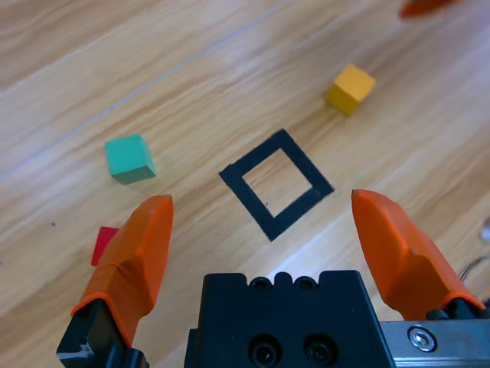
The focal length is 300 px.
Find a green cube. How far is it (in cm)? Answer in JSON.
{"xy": [128, 155], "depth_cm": 32.8}
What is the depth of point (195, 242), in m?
0.346
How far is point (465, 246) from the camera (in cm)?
35.6
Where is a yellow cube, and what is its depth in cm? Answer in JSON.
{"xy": [353, 86], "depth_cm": 36.3}
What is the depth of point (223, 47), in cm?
41.5
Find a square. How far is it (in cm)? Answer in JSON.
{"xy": [272, 225], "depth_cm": 35.4}
